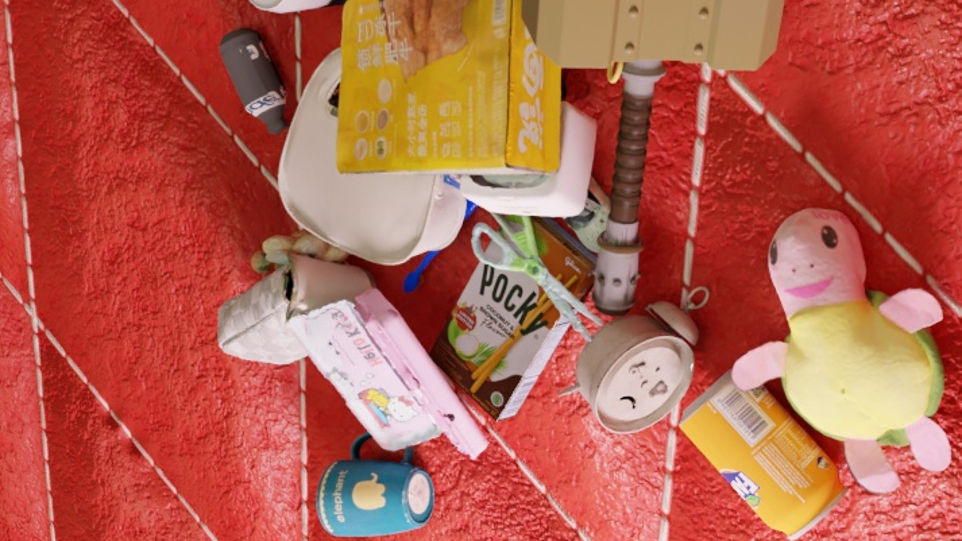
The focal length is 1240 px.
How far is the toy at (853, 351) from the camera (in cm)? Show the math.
Opposite edges: (794, 213), (944, 469)
Physical size ≈ 24.1 cm
Size in pixels = √((944 - 794)² + (469 - 213)²) = 297 px
Depth = focal length · physical size / size in pixels = 1240 · 24.1 / 297 = 100.6 cm
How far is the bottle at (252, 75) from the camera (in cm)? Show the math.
Opposite edges: (233, 30), (280, 132)
Physical size ≈ 11.6 cm
Size in pixels = √((280 - 233)² + (132 - 30)²) = 112 px
Depth = focal length · physical size / size in pixels = 1240 · 11.6 / 112 = 128.4 cm
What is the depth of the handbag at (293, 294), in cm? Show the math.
Opposite edges: (335, 247), (230, 355)
Physical size ≈ 15.7 cm
Size in pixels = √((335 - 230)² + (355 - 247)²) = 151 px
Depth = focal length · physical size / size in pixels = 1240 · 15.7 / 151 = 128.9 cm
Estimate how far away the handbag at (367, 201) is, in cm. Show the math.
Opposite edges: (306, 83), (445, 247)
Physical size ≈ 20.7 cm
Size in pixels = √((445 - 306)² + (247 - 83)²) = 215 px
Depth = focal length · physical size / size in pixels = 1240 · 20.7 / 215 = 119.4 cm
